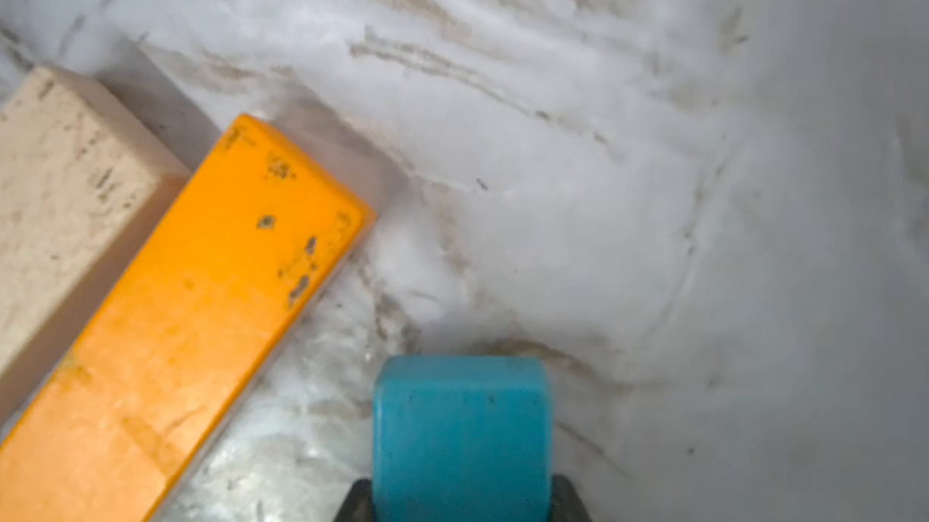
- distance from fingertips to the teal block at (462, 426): 23 mm
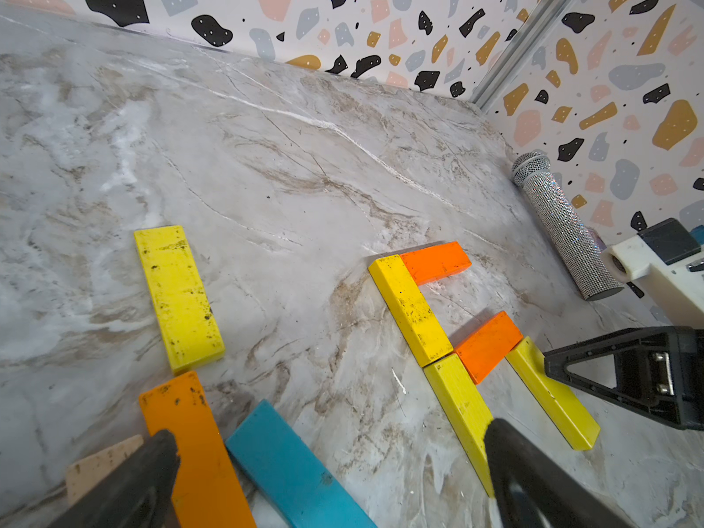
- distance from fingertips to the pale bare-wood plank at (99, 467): 106 mm
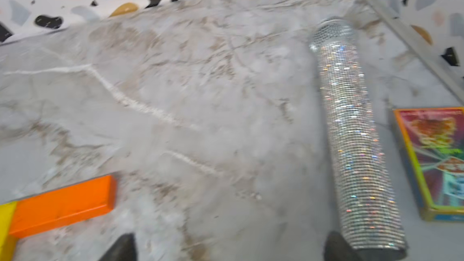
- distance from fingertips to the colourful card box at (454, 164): 207 mm
